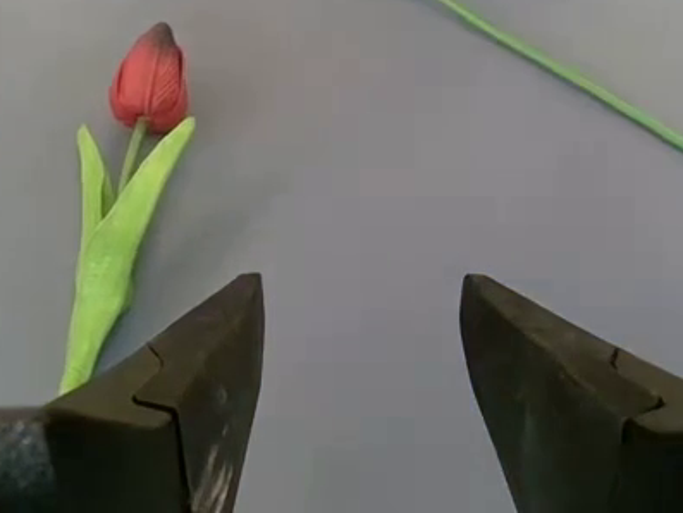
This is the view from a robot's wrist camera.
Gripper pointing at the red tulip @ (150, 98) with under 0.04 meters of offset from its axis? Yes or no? no
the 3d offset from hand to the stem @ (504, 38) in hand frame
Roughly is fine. right: 0.09 meters, up: 0.03 meters and forward: 0.21 meters
